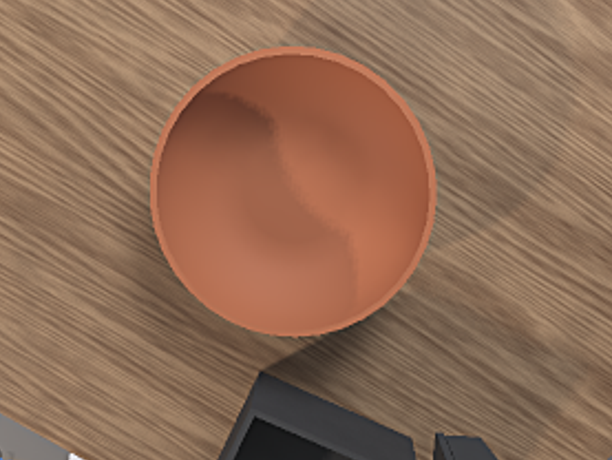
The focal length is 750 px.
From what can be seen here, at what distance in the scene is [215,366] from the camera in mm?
382

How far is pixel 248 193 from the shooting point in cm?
36.1

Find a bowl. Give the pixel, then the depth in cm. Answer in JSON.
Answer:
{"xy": [292, 191], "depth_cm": 36.0}

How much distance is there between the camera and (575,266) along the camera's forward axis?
367 millimetres

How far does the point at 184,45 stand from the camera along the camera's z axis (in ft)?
1.161

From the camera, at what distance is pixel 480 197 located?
14.25 inches

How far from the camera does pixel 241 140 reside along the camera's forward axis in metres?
0.356

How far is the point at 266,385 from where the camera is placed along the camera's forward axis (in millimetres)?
367

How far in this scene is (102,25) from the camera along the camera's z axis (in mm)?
353
